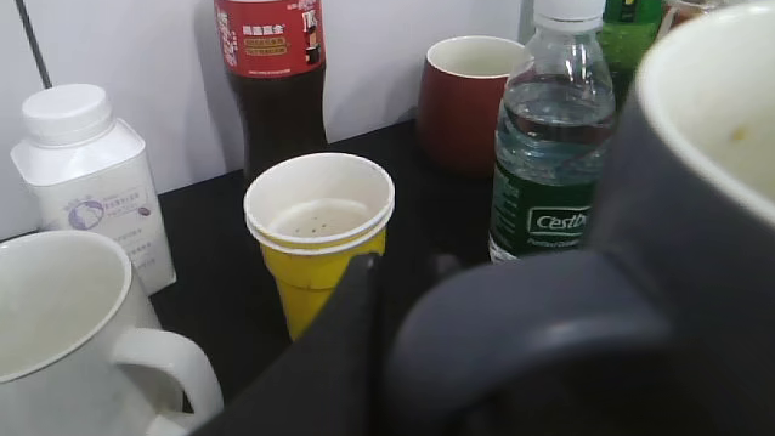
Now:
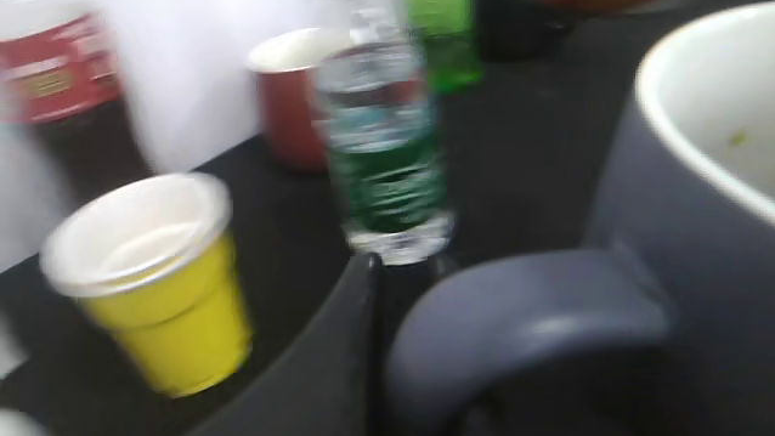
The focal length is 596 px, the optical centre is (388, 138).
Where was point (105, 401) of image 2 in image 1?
[251, 335]
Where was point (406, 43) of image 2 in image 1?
[606, 87]
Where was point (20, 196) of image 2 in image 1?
[204, 128]
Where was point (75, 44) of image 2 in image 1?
[305, 16]
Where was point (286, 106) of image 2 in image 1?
[453, 107]
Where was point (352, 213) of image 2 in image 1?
[502, 232]
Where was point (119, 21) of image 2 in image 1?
out of view
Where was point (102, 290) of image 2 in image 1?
[287, 246]
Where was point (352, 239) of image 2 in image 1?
[492, 254]
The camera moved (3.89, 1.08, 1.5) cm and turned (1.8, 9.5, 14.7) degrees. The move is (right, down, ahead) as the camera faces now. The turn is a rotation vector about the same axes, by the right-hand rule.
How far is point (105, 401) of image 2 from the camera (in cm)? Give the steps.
Match in image 1: (251, 335)
Lens distortion: small
With the camera's turn undone = (251, 335) rotated by (-1.8, -9.5, -14.7) degrees = (202, 409)
Parallax in x = 202 - 105 = 97 px
Pixels from centre = 202 - 388 = -186 px
Depth = (focal length * move right - pixels from centre * move ahead) / parallax = (596 * 3.89 - (-186) * 1.5) / 97 = (2318.44 - (-279)) / 97 = 2597.44 / 97 = 26.8 cm
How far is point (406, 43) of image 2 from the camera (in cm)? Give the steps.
Match in image 1: (606, 87)
Lens distortion: small
With the camera's turn undone = (606, 87) rotated by (-1.8, -9.5, -14.7) degrees = (483, 69)
Parallax in x = 483 - 406 = 77 px
Pixels from centre = 483 - 388 = 95 px
Depth = (focal length * move right - pixels from centre * move ahead) / parallax = (596 * 3.89 - 95 * 1.5) / 77 = (2318.44 - 142.5) / 77 = 2175.94 / 77 = 28.3 cm
